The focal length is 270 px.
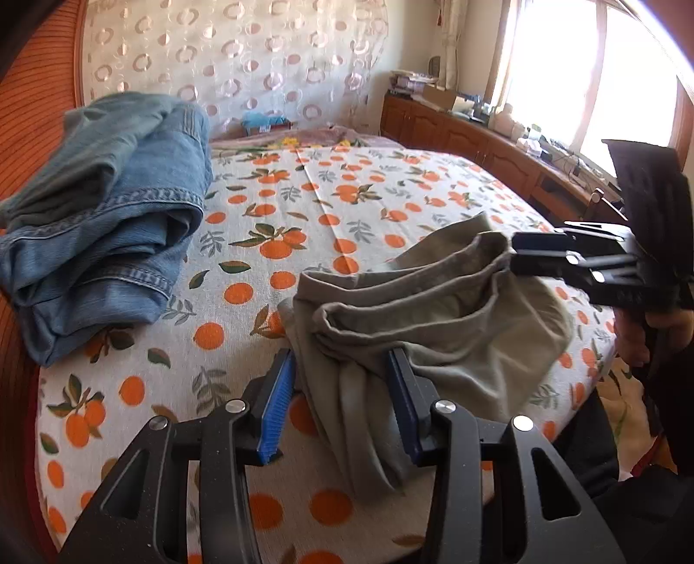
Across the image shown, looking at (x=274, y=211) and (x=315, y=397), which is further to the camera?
(x=274, y=211)

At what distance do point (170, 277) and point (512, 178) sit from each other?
5.229ft

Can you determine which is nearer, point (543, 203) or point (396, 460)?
point (396, 460)

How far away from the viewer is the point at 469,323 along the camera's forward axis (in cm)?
13.2

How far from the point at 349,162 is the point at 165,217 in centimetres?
29.4

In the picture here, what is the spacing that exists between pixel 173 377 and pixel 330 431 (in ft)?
0.328

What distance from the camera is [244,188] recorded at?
0.286 meters

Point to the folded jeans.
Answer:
(104, 234)

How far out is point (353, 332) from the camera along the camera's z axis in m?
0.122

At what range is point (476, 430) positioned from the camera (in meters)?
0.062

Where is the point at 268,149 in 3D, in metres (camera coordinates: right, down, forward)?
(-0.319, -0.629, 1.031)

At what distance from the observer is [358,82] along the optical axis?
164.0 cm

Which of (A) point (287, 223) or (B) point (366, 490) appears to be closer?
(B) point (366, 490)

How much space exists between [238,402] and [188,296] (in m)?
0.130

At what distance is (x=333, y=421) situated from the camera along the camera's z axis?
11.2cm

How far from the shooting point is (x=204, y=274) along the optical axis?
191mm

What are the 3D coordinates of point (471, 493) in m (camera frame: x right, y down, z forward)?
(0.029, 0.045, 0.042)

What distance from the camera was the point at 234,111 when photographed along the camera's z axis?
1.501m
